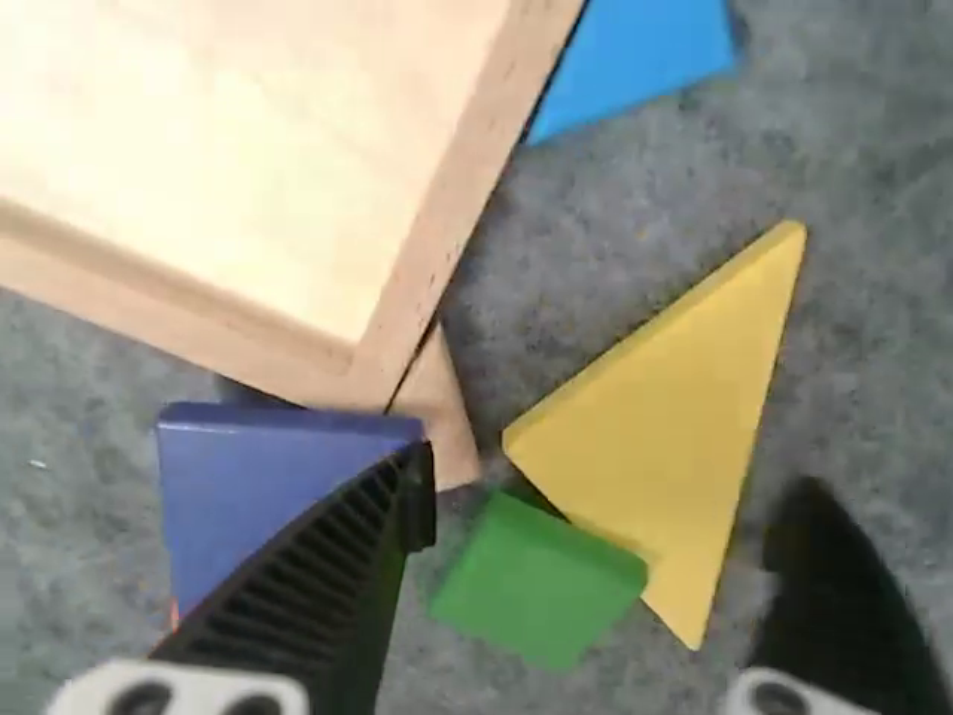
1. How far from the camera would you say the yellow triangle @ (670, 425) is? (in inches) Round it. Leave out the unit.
5
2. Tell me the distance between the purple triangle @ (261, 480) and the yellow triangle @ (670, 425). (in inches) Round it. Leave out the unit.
3
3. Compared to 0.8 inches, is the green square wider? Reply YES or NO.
YES
